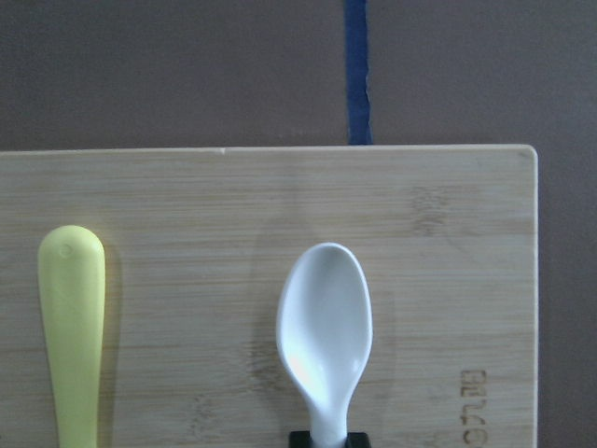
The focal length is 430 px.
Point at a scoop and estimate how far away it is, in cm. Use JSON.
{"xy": [324, 335], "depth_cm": 15.3}
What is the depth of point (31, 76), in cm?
17.2
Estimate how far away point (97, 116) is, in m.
0.173
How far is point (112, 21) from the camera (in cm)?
17.3
